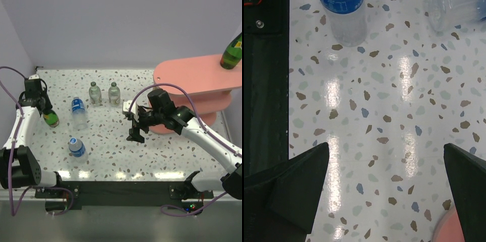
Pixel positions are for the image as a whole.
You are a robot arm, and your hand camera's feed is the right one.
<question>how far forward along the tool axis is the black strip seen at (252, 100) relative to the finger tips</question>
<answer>17.3 centimeters</answer>
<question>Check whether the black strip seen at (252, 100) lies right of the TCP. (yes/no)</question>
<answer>No</answer>
